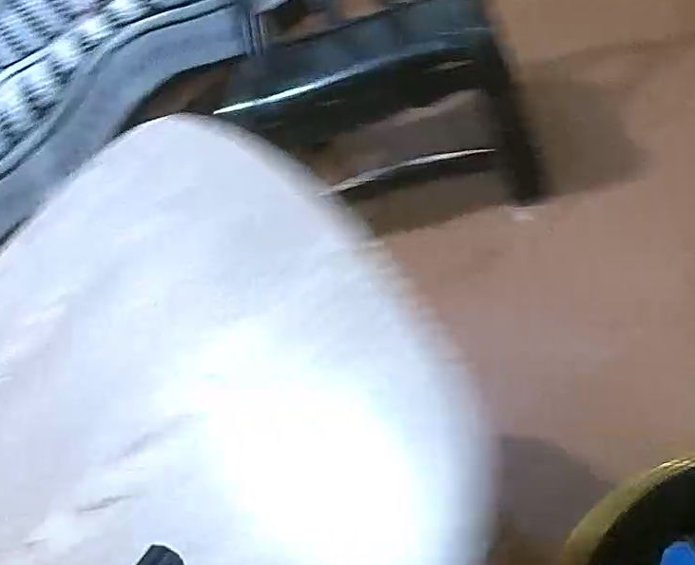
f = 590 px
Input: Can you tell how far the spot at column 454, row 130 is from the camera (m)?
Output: 1.028 meters
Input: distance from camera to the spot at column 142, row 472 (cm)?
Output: 22.6 centimeters
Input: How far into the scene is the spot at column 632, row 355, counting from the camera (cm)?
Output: 61.1 centimeters
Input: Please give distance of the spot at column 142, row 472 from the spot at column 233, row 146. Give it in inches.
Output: 8.8 inches
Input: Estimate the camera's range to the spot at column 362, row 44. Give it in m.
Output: 0.838 meters
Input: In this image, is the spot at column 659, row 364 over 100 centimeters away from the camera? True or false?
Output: false
